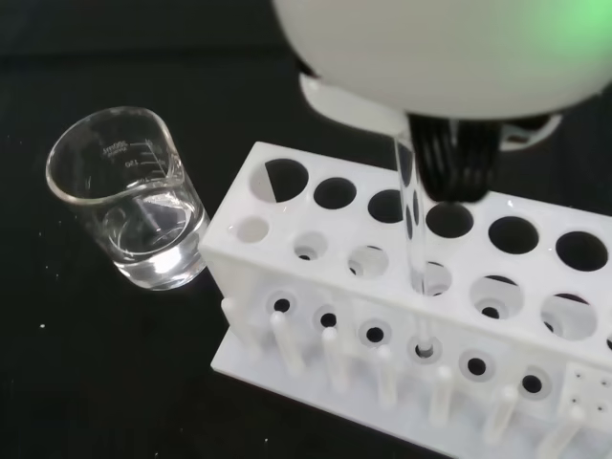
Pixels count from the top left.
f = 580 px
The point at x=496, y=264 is 3.6 inches above the table.
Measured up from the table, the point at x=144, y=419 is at 0.0 inches.
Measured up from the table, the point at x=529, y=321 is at 3.6 inches.
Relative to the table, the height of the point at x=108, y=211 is 3.5 inches.
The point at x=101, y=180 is 2.3 inches above the table.
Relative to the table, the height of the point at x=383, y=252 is 3.5 inches.
